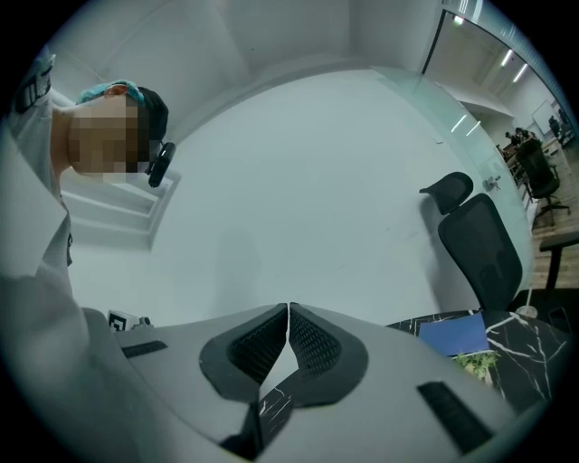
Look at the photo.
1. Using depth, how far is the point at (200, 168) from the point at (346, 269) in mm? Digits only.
1139
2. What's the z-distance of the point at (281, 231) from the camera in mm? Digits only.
648
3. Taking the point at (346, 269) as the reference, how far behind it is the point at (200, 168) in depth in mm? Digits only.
276
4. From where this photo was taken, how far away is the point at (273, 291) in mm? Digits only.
608
